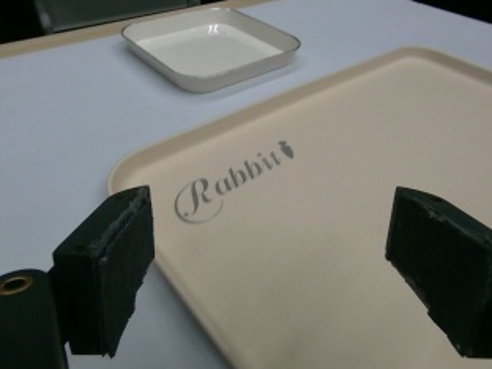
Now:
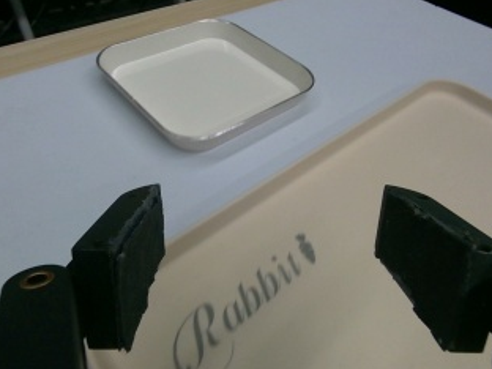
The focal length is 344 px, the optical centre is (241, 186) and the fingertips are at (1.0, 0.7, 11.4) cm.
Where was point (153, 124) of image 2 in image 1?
[165, 73]
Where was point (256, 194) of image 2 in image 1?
[246, 112]
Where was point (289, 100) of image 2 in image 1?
[279, 55]
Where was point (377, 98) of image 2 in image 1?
[358, 61]
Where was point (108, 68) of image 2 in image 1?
[131, 37]
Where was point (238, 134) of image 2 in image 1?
[235, 81]
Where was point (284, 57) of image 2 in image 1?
[276, 31]
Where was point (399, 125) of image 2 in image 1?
[375, 78]
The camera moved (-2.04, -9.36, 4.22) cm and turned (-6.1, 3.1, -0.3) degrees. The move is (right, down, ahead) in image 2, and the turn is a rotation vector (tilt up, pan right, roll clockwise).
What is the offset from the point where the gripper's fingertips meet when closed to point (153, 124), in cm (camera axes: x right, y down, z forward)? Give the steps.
In image 1: (165, 73)
Lens distortion: small
Corrected for the turn = (165, 73) rotated by (6.1, -3.1, 0.3) degrees = (142, 28)
Disparity in y = 28 − 124 = -96 px
Pixels from centre = 28 − 186 = -158 px
Depth = (focal length × move down − pixels from centre × move ahead) / disparity = (344 × (-9.36) − (-158) × 4.22) / (-96) = (-3219.84 − (-666.76)) / (-96) = -2553.08 / (-96) = 26.6 cm
Right of the camera = (x − centre x) × depth / focal length = (153 − 241) × 26.6 / 344 = -6.8 cm
Down from the camera = (y − centre y) × depth / focal length = (124 − 186) × 26.6 / 344 = -4.8 cm
From the fingertips = (right, down, depth) − fingertips = (-6.8, -4.8, 26.6) − (1.0, 0.7, 11.4) = (-7.8, -5.5, 15.2) cm
Would the fingertips close on that exact spot? no
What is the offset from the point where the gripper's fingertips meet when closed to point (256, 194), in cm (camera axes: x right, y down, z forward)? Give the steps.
In image 1: (246, 112)
Lens distortion: small
Corrected for the turn = (246, 112) rotated by (6.1, -3.1, 0.3) degrees = (228, 73)
Disparity in y = 73 − 194 = -121 px
Pixels from centre = 73 − 186 = -113 px
Depth = (focal length × move down − pixels from centre × move ahead) / disparity = (344 × (-9.36) − (-113) × 4.22) / (-121) = (-3219.84 − (-476.86)) / (-121) = -2742.98 / (-121) = 22.7 cm
Right of the camera = (x − centre x) × depth / focal length = (256 − 241) × 22.7 / 344 = 1.0 cm
Down from the camera = (y − centre y) × depth / focal length = (194 − 186) × 22.7 / 344 = 0.5 cm
From the fingertips = (right, down, depth) − fingertips = (1.0, 0.5, 22.7) − (1.0, 0.7, 11.4) = (0.0, -0.2, 11.3) cm
Would the fingertips close on that exact spot? no
